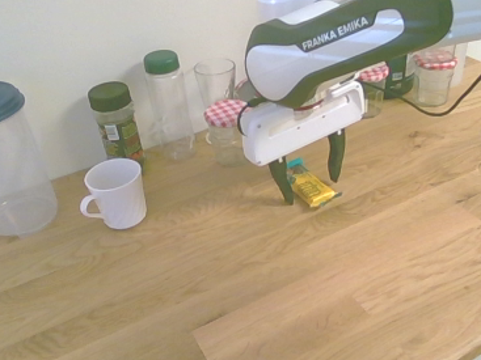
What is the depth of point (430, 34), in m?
0.420
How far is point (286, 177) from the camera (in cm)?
77.9
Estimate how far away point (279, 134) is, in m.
0.726
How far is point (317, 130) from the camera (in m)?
0.758
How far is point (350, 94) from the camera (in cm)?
75.9
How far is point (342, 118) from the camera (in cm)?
77.2
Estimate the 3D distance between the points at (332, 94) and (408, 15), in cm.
31.1
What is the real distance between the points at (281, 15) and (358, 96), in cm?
19.4
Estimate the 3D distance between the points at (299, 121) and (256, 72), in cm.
18.7
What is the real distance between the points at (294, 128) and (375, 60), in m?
0.278
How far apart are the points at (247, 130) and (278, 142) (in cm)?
5.1
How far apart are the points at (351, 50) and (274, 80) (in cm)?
10.3
